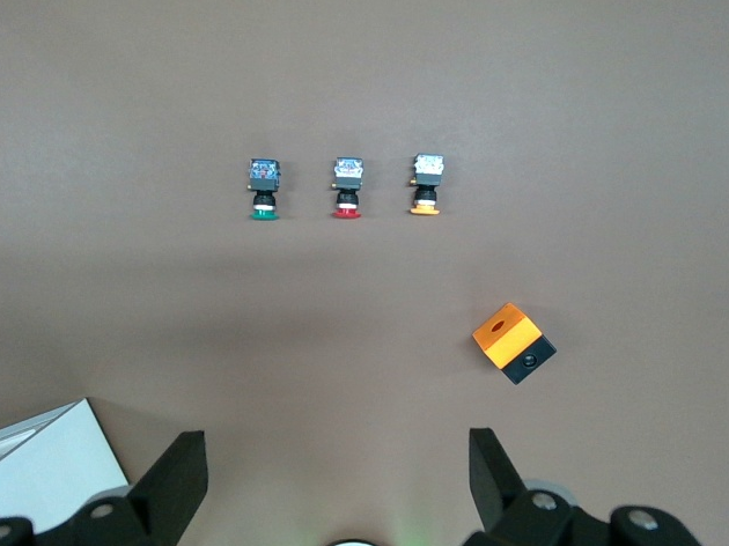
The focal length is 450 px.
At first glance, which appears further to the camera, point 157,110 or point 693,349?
point 693,349

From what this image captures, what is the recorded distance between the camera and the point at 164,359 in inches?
26.12

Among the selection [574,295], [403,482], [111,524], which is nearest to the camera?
[111,524]

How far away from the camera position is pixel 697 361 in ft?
2.15

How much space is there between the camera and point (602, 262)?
62.9cm

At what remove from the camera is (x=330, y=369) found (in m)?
0.67

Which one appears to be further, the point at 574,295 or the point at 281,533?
the point at 281,533

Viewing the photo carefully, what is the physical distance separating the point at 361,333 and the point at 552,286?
11.10 inches

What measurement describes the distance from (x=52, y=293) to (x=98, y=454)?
0.806 ft

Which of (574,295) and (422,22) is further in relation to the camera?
(574,295)

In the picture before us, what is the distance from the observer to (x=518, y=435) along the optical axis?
2.234 ft

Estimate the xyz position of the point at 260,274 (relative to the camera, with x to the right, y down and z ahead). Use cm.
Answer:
(-14.7, 0.3, 63.9)

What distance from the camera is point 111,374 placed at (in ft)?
2.19

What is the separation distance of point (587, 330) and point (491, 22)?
17.47 inches

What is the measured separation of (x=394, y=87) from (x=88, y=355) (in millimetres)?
586

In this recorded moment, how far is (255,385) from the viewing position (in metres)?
0.67

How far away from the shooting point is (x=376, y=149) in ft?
1.98

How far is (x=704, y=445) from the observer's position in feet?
2.23

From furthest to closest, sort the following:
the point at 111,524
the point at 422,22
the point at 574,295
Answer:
1. the point at 574,295
2. the point at 422,22
3. the point at 111,524

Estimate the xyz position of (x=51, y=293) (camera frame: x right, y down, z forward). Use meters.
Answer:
(-0.454, 0.029, 0.646)

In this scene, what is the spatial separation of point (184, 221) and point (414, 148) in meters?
0.33

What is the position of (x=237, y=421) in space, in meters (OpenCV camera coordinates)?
(-0.193, 0.227, 0.681)
